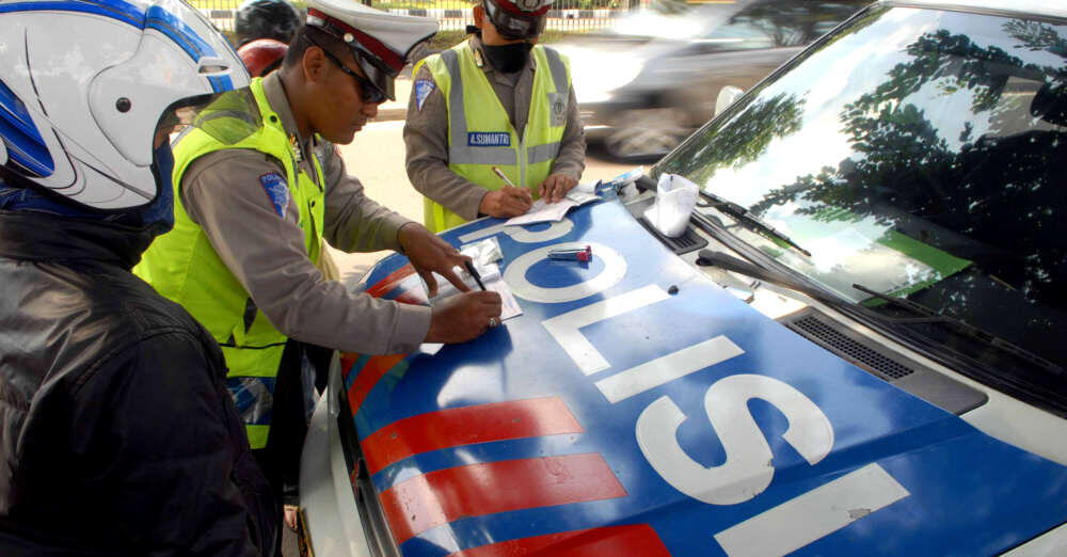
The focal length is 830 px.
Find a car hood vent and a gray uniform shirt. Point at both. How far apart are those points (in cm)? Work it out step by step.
Car hood vent: pixel (884, 363), depth ≈ 113.2 cm
Gray uniform shirt: pixel (284, 251), depth ≈ 117.2 cm
Offset across the image ≈ 84.9 cm
Depth offset = 117.2 - 113.2 = 4.0 cm
Distance = sqrt(offset across the image^2 + depth offset^2) = sqrt(84.9^2 + 4.0^2) = 85.0 cm
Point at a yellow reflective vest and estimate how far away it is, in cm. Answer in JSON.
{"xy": [213, 280], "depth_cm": 124.9}
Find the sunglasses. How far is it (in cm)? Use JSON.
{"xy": [362, 81], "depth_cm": 129.0}
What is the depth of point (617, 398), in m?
1.100
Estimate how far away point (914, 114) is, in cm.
142.9
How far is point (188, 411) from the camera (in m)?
0.849
